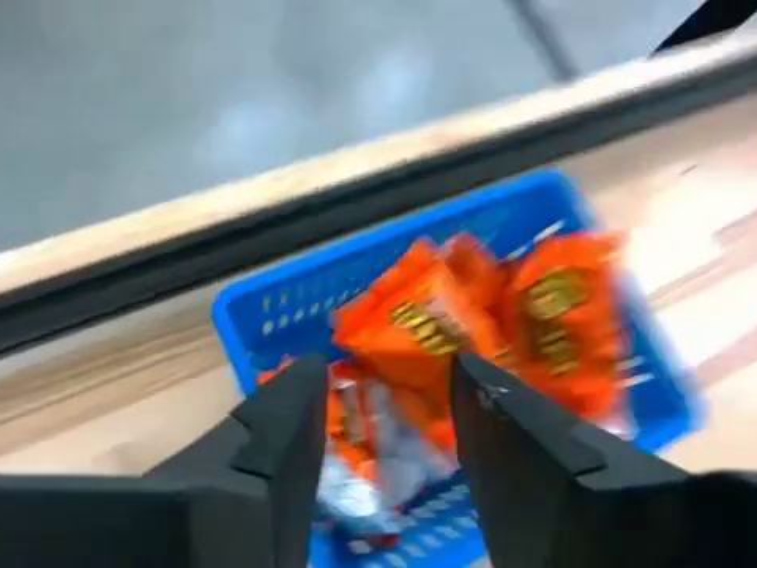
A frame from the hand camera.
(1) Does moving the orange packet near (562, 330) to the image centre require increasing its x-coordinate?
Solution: no
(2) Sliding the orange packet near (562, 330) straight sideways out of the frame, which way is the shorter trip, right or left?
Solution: right
